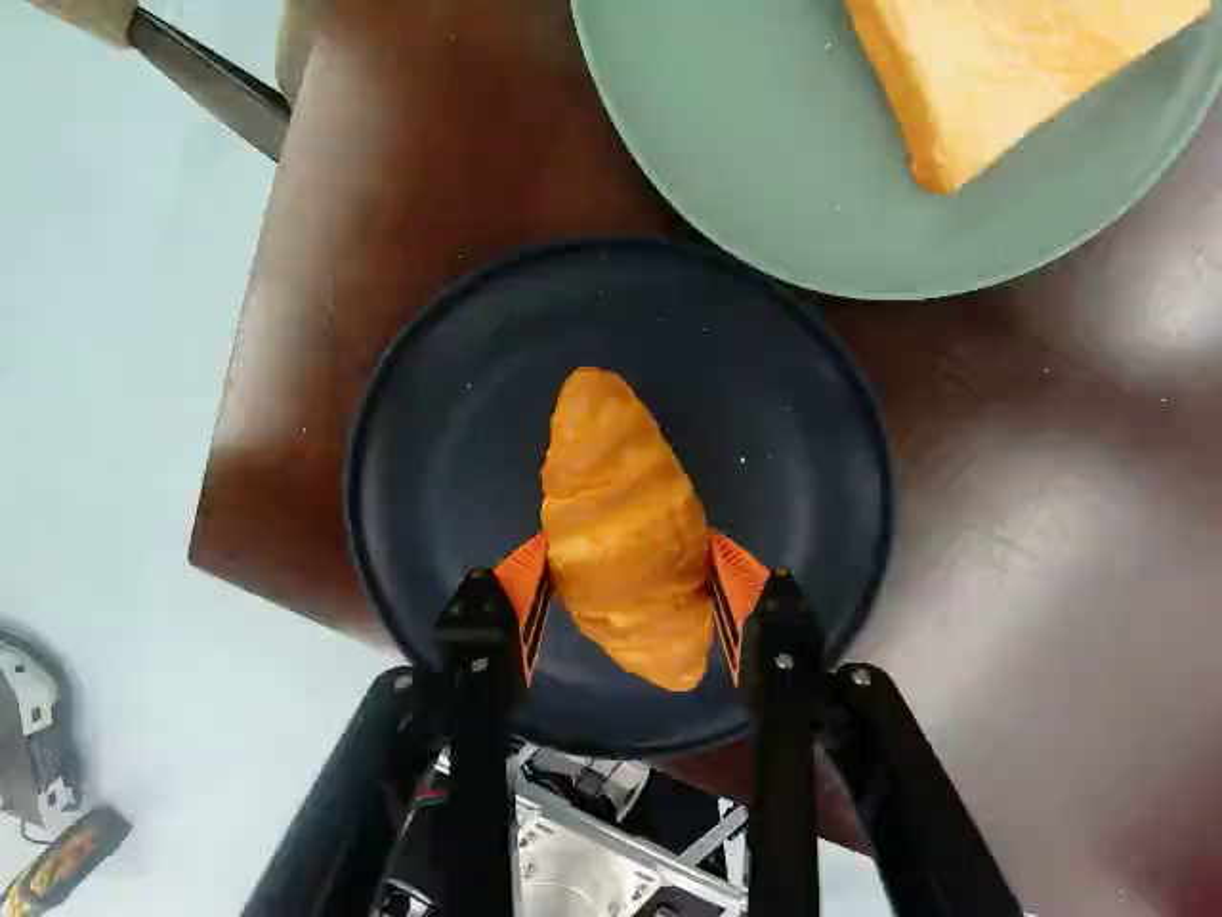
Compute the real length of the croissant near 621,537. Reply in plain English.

That's around 11.5 cm.

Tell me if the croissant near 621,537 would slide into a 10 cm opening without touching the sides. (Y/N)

Y

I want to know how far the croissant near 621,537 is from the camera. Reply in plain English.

I'd say 16.2 cm.

